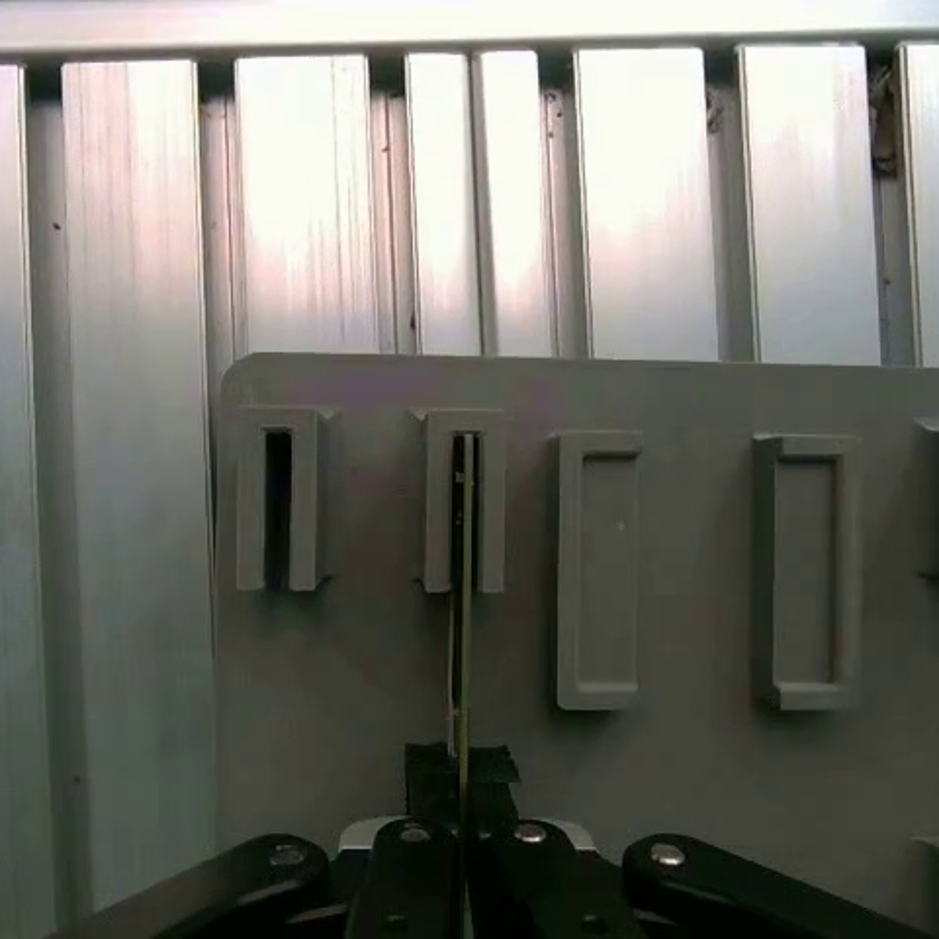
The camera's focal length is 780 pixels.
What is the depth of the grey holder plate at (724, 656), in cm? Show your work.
Real size ≈ 10.8 cm
Edge pixels: (621, 847), (632, 364)
Size in the image = √((632 - 621)² + (847 - 364)²) = 483 px
Depth = focal length × real size / size in the image = 780 × 10.8 / 483 = 17.4 cm
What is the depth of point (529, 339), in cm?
18.0
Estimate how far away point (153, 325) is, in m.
0.177
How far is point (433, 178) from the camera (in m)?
0.181
